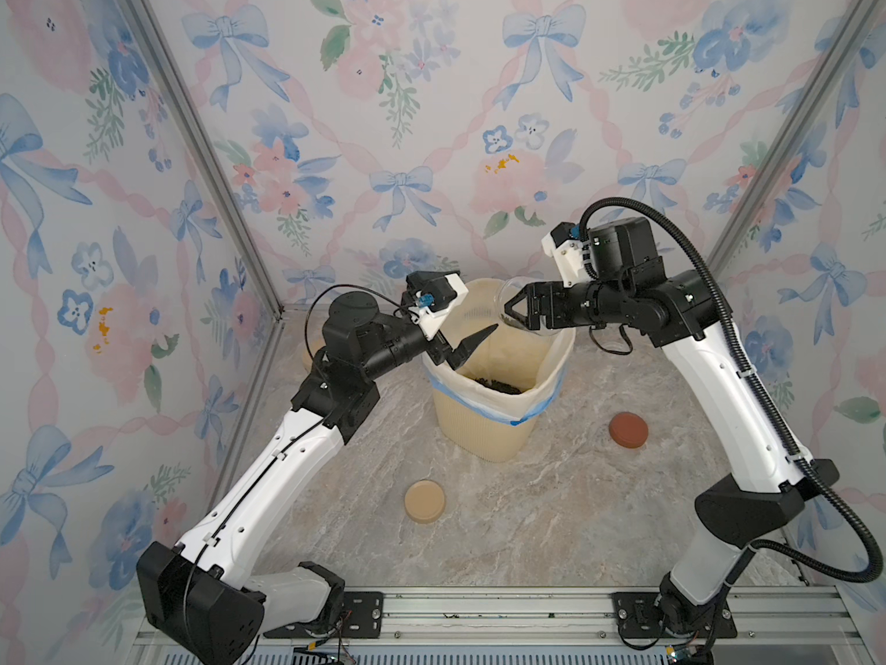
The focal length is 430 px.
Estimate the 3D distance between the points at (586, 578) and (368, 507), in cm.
44.0
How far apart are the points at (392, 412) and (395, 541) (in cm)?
29.3
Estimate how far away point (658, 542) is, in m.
0.84
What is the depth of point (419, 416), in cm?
101.5
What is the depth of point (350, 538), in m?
0.85
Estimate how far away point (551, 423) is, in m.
1.00
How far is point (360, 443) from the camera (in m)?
0.97
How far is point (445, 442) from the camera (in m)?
0.98
